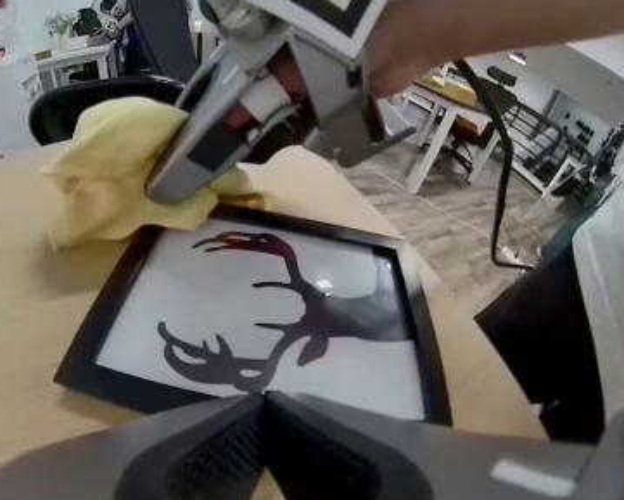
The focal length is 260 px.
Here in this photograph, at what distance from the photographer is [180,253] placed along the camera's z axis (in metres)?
0.152

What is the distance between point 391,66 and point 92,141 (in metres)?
0.170

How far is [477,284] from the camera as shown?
1.469m

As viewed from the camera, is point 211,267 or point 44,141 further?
point 44,141

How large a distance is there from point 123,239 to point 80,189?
0.157ft

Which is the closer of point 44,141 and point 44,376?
point 44,376

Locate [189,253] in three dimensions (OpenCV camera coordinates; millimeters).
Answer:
(-78, 1, 154)

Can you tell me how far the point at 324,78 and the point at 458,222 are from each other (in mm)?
2114

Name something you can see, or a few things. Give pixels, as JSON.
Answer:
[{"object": "glass", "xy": [287, 314]}]

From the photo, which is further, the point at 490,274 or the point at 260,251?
the point at 490,274

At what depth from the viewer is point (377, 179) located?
6.629ft

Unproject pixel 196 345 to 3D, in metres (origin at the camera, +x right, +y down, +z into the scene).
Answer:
(-0.057, 0.048, 0.116)

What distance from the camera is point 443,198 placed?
2.119 meters

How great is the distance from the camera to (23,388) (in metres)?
0.070

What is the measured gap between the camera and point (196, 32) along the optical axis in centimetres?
295.7

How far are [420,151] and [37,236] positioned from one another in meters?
3.226

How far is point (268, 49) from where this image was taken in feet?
0.306

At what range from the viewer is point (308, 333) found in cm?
14.0
